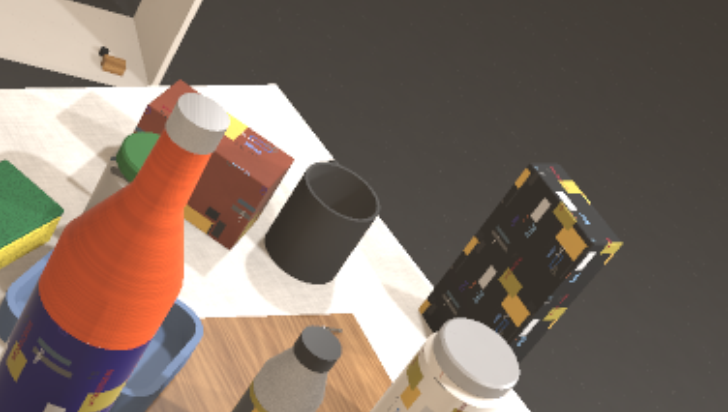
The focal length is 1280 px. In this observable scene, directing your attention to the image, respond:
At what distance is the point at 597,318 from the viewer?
2.81m

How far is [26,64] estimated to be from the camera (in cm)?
245.1

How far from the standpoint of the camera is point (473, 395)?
0.91m

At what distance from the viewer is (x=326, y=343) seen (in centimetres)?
84.7

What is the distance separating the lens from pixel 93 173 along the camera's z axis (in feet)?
3.55

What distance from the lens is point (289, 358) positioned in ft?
2.78

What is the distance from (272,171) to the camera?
107.8cm
